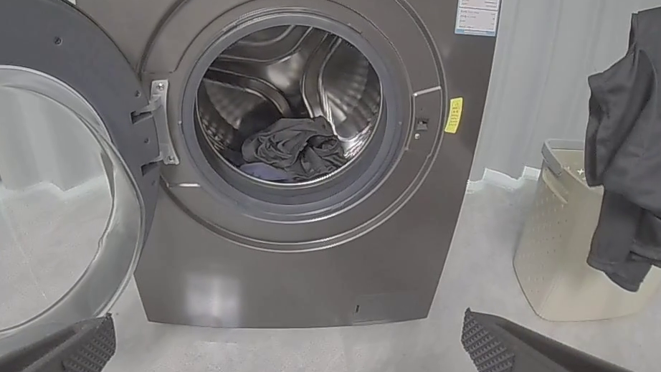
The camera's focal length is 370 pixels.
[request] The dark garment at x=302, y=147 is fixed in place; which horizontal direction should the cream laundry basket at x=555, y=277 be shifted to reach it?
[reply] left
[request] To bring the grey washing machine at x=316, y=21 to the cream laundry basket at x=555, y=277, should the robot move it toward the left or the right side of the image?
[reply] right
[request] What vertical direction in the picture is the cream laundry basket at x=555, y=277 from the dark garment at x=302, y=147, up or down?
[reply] down
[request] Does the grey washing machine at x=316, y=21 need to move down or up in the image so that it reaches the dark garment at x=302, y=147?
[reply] down
